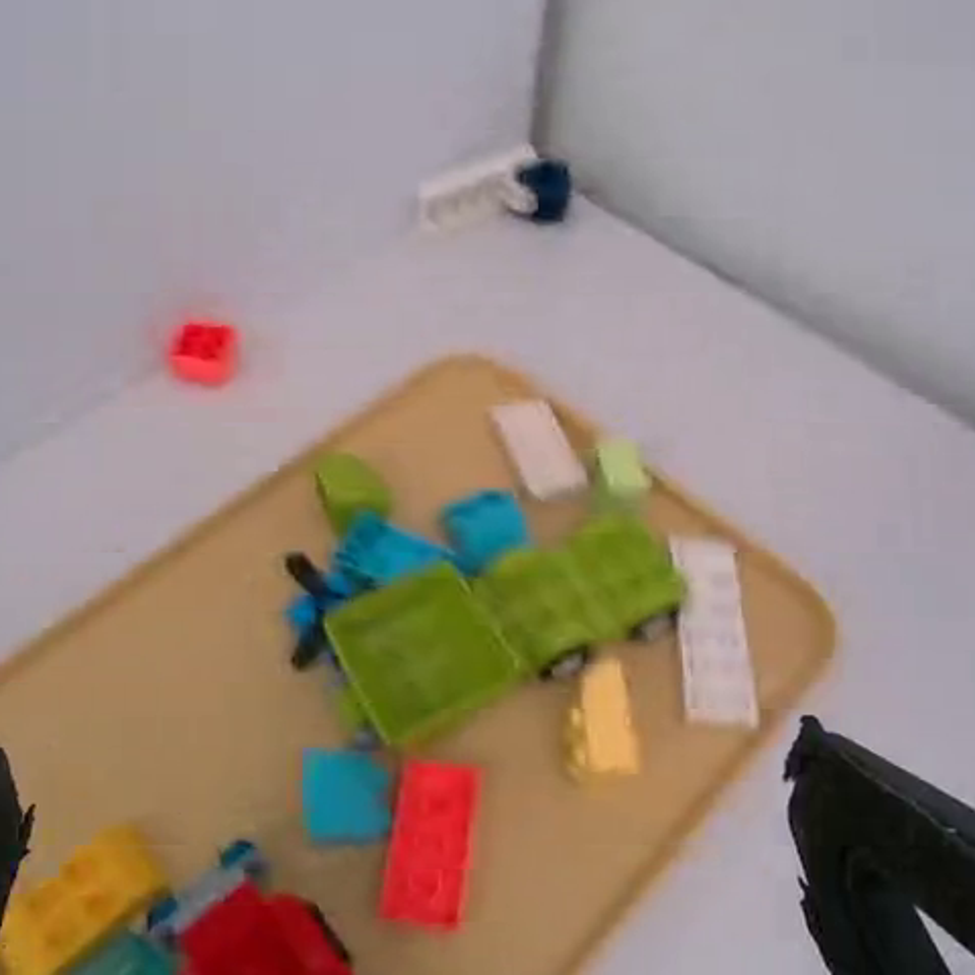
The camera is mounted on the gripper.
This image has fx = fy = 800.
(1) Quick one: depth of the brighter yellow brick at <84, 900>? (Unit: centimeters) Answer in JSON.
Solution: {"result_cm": 30.2}
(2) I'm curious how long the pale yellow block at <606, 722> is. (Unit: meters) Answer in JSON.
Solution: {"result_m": 0.046}
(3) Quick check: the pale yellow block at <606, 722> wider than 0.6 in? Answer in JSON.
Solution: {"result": true}
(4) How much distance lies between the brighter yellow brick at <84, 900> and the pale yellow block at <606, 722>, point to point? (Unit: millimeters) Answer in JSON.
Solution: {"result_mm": 218}
